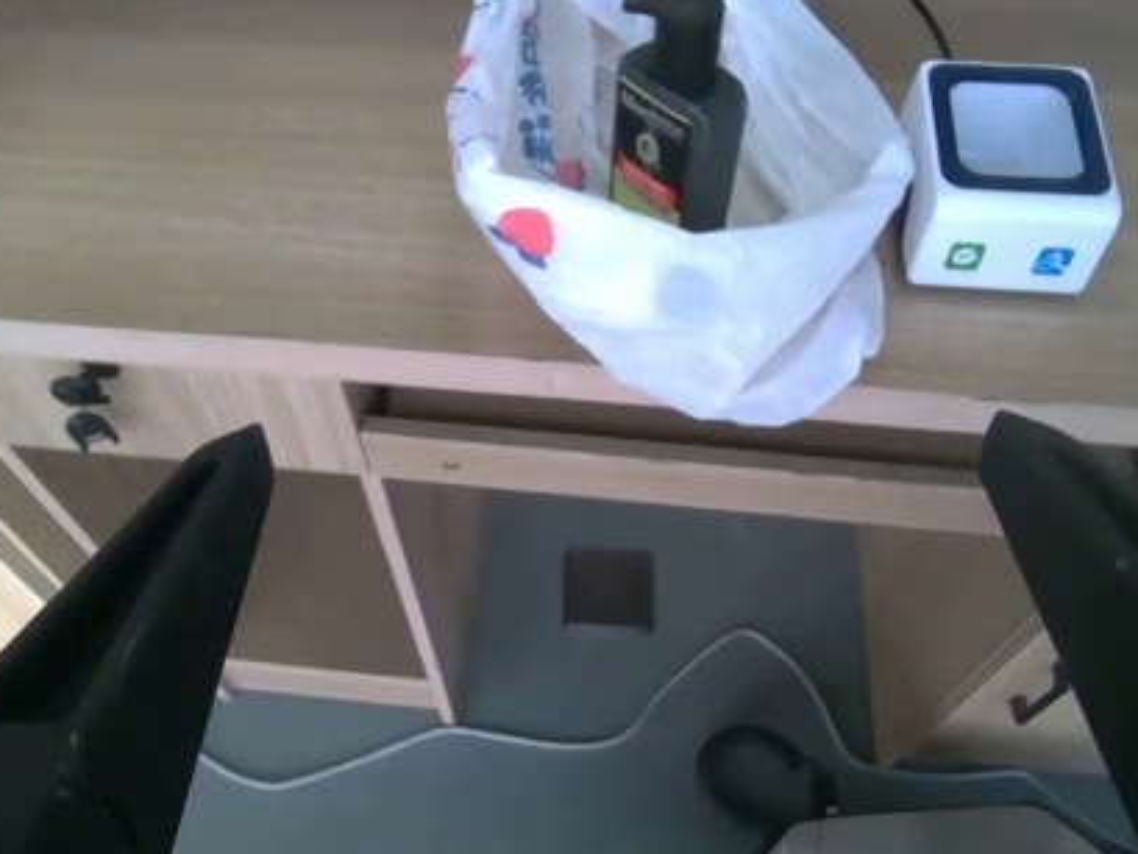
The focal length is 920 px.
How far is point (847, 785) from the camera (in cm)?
102.9
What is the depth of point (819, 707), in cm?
107.9
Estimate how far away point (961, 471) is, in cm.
55.6
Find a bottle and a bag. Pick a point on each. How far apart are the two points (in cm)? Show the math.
Bottle: at (683, 95), depth ≈ 42.7 cm
Bag: at (724, 318), depth ≈ 39.3 cm
Difference in the image plane ≈ 11.3 cm
Depth difference = 42.7 - 39.3 = 3.4 cm
Straight-line distance = sqrt(difference in the image plane^2 + depth difference^2) = sqrt(11.3^2 + 3.4^2) = 11.8 cm
